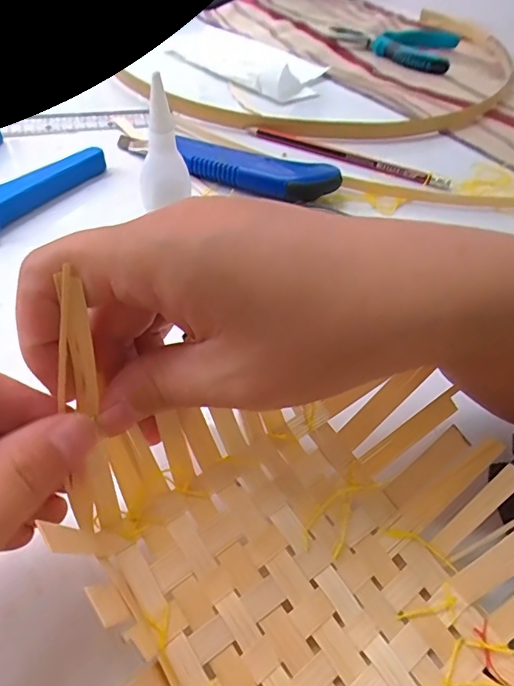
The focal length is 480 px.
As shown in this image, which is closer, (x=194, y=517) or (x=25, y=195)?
(x=194, y=517)

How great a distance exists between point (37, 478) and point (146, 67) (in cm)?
48.3

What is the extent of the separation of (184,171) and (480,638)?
27.7 centimetres

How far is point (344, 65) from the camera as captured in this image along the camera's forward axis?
0.506 m

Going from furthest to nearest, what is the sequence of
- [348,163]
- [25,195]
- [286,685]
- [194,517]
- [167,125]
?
[348,163]
[25,195]
[167,125]
[194,517]
[286,685]

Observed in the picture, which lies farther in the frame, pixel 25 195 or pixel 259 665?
pixel 25 195

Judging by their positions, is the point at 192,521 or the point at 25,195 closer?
the point at 192,521

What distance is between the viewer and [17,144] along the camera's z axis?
1.223 feet

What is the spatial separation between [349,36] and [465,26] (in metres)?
0.145

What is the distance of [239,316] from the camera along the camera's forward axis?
0.129m

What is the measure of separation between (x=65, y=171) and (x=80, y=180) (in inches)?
0.49

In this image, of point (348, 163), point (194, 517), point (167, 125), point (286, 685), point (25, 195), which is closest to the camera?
point (286, 685)

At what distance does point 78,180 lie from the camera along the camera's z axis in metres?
0.340

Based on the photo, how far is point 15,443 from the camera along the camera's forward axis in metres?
0.138

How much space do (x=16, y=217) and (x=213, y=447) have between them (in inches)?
8.50

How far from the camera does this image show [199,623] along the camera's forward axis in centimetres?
15.8

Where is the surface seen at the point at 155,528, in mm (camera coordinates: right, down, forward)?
(-36, 65, 170)

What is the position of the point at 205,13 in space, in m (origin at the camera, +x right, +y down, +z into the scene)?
(-0.064, -0.408, 0.598)

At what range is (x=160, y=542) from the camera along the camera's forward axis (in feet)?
0.552

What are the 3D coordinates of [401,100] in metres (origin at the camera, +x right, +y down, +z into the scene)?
(0.139, -0.232, 0.463)

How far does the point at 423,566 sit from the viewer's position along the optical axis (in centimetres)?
18.0

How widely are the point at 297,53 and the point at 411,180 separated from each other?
255 millimetres

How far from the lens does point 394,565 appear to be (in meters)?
0.179
